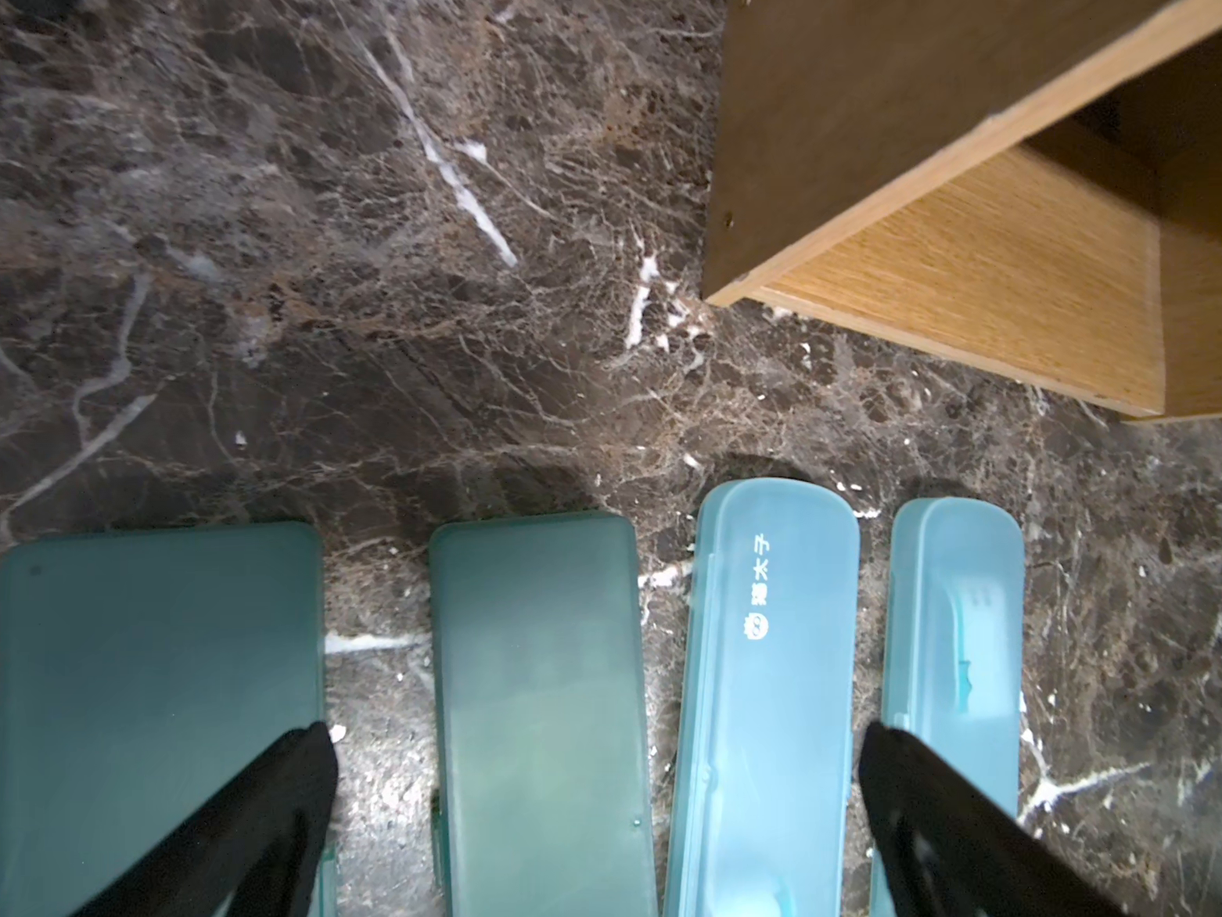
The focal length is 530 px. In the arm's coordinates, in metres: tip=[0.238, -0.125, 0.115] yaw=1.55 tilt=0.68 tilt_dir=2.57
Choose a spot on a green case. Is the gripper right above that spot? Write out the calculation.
Green case: pixel (544, 803)
Spot straight below the gripper: (515, 651)
Error right in the image ≈ 0.010 m
Error up in the image ≈ -0.045 m
Image right, in the arm's axes = (cos(yaw), sin(yaw)) = (cos(1.55), sin(1.55)) = (0.021, 1.000)
Image up, in the arm's axes = (-sin(yaw), cos(yaw)) = (-1.000, 0.021)
Move = error right × image right + error up × image up = 0.010 × (0.021, 1.000) + (-0.045) × (-1.000, 0.021) = (0.045, 0.009) m
Target = tip + move = (0.238, -0.125) + (0.045, 0.009) = (0.283, -0.116) m
Length of the move = √(0.045² + 0.009²) = 0.046 m
Lined up (within 0.02 m)? 0.046 ≥ 0.02, so no
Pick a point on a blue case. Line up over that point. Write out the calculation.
Blue case: pixel (763, 741)
Spot straight below the gripper: (515, 651)
Error right in the image ≈ 0.099 m
Error up in the image ≈ -0.042 m
Image right, in the arm's axes = (cos(yaw), sin(yaw)) = (cos(1.55), sin(1.55)) = (0.021, 1.000)
Image up, in the arm's axes = (-sin(yaw), cos(yaw)) = (-1.000, 0.021)
Move = error right × image right + error up × image up = 0.099 × (0.021, 1.000) + (-0.042) × (-1.000, 0.021) = (0.044, 0.098) m
Target = tip + move = (0.238, -0.125) + (0.044, 0.098) = (0.282, -0.027) m
Length of the move = √(0.044² + 0.098²) = 0.107 m
Lined up before the move (within 0.02 m)? 0.107 ≥ 0.02, so no
